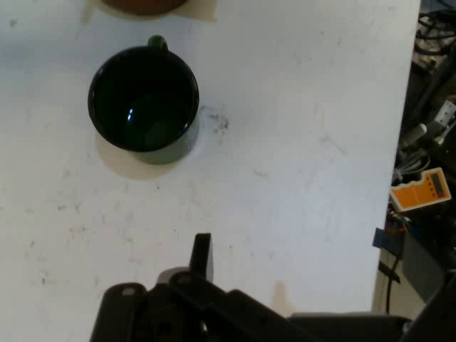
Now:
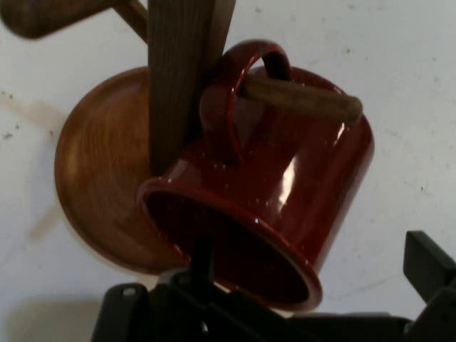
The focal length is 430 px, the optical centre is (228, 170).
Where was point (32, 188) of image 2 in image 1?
out of view
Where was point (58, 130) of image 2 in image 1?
out of view
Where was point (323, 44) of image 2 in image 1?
out of view
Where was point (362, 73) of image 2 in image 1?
out of view
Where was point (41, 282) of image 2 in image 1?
[100, 39]
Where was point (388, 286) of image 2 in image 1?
out of view
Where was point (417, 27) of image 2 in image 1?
out of view
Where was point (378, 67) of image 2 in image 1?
out of view
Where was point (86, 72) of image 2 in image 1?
out of view
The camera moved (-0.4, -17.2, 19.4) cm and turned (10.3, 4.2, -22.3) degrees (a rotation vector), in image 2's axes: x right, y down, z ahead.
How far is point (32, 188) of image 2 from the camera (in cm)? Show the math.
Match in image 1: out of view, so can't triangulate
Depth by eye ≈ 28.6 cm
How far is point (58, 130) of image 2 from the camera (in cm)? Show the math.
Match in image 1: out of view, so can't triangulate
Depth by eye ≈ 30.2 cm
